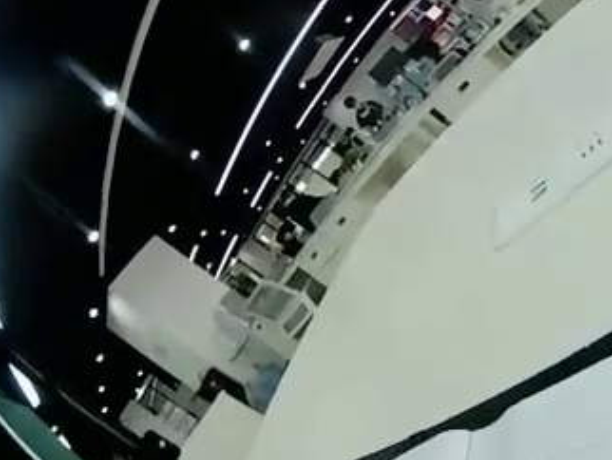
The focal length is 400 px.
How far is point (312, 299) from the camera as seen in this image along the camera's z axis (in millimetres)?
3151

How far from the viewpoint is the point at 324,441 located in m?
0.270

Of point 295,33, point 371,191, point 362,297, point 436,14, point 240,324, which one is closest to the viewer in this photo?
point 362,297

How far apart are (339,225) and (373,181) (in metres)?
0.379

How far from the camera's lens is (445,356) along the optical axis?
0.195 metres

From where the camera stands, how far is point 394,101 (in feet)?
17.669

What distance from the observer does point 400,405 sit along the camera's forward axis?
0.665 ft

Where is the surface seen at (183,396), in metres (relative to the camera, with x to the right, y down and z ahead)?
(-1.642, 2.003, 4.668)

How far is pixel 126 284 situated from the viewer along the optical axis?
4.497m

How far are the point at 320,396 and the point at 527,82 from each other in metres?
0.467

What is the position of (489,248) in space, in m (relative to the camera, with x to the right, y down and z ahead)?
(0.115, 0.008, 0.236)

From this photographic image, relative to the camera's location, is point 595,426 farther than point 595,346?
No

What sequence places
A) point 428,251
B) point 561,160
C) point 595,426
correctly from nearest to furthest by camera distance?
point 595,426, point 561,160, point 428,251

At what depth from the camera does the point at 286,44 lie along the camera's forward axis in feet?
15.892

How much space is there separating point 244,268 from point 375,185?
10.544 feet

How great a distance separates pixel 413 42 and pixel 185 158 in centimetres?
305.1

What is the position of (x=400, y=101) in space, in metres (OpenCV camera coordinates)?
(1.216, -1.833, 5.341)

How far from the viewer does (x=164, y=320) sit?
4278mm

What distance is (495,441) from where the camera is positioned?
0.344 feet

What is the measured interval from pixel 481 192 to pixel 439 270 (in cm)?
8.9

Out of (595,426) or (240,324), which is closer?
(595,426)

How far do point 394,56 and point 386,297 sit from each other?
5541 millimetres

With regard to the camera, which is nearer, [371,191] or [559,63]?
[559,63]
